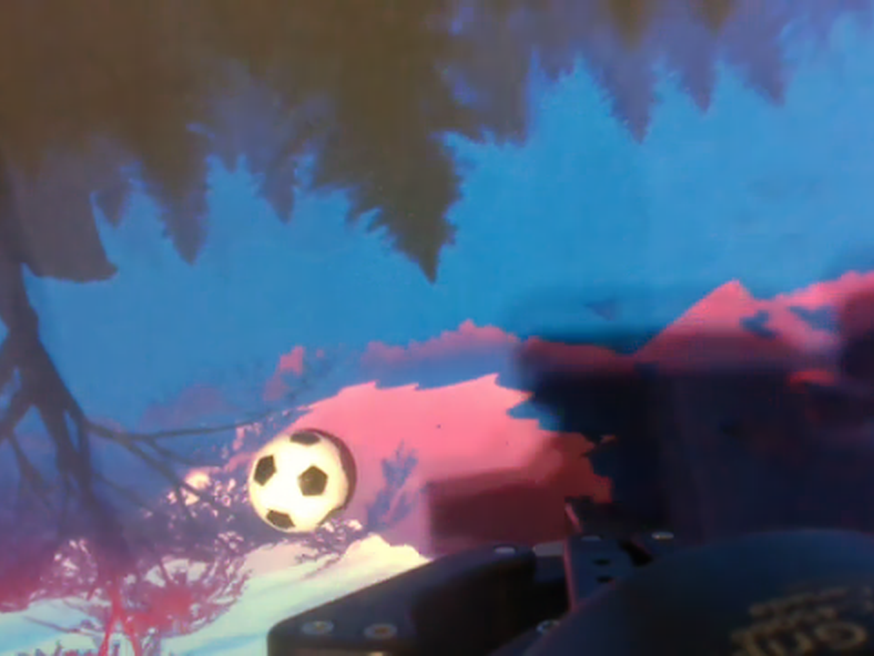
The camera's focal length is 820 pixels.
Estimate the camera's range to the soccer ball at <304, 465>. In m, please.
0.272
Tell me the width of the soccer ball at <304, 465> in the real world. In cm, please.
3.6
